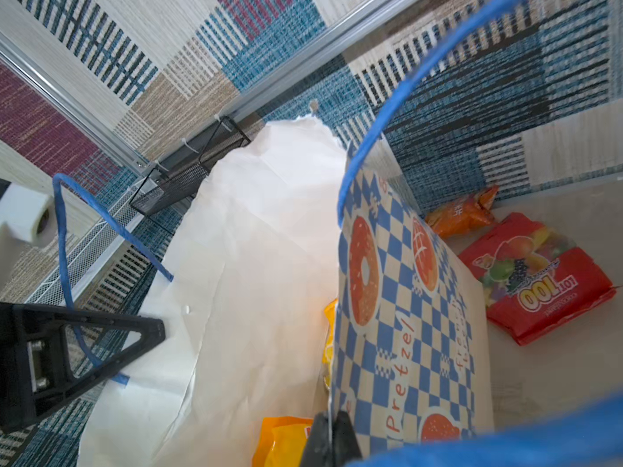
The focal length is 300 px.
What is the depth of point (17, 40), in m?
0.621
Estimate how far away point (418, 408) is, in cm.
16.8
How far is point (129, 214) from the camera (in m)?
0.716
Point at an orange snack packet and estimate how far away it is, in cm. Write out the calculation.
Position in the image: (466, 214)
Edge pixels: (460, 197), (471, 230)
Apparent span = sqrt((471 - 460)**2 + (230 - 197)**2) = 35 px
Actual span ~ 6.7 cm
Depth = focal length * actual span / apparent span = 300 * 6.7 / 35 = 57.4 cm
